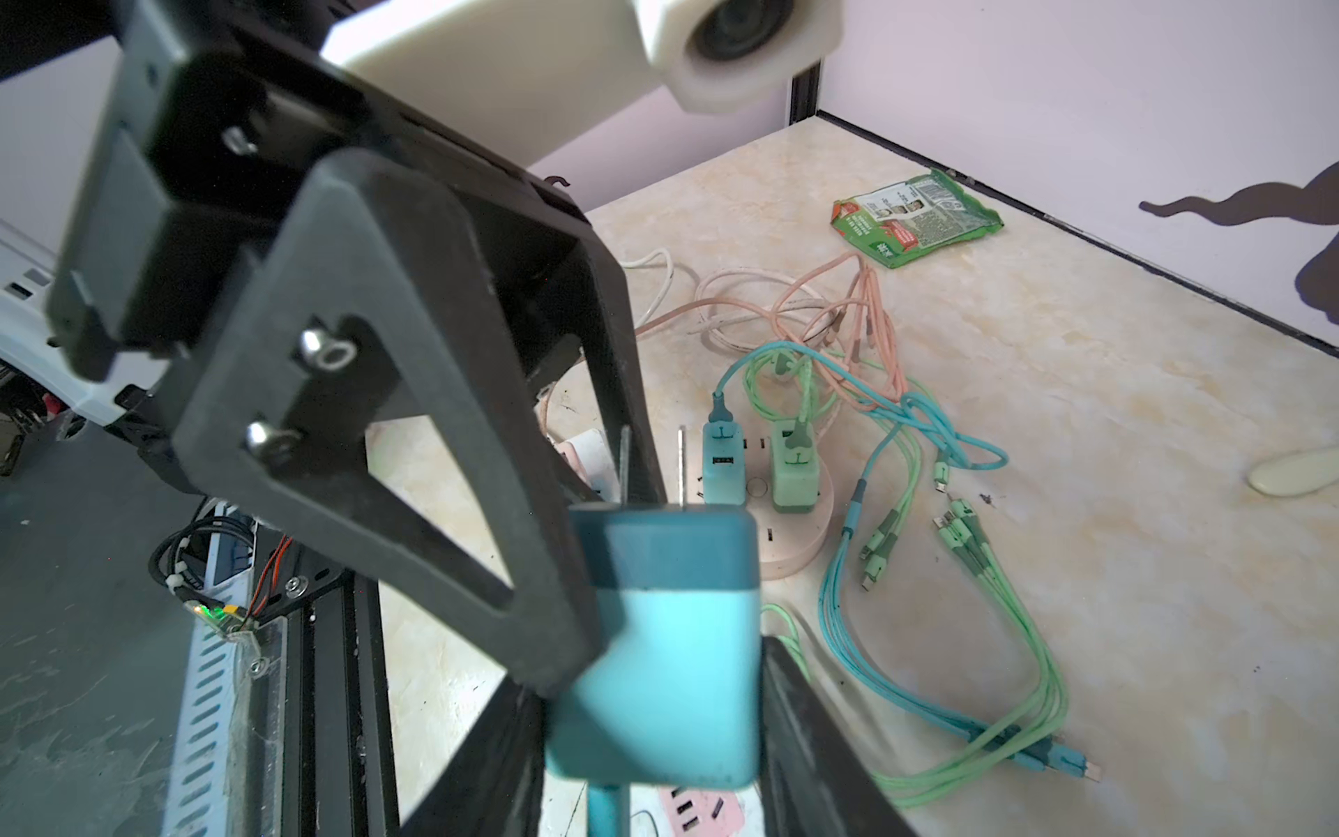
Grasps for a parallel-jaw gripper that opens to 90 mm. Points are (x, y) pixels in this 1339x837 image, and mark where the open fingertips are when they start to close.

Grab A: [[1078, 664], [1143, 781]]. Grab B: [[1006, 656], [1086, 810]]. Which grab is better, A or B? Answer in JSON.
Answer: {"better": "B", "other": "misses"}

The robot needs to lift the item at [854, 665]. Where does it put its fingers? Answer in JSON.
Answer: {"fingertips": [[855, 721], [880, 628]]}

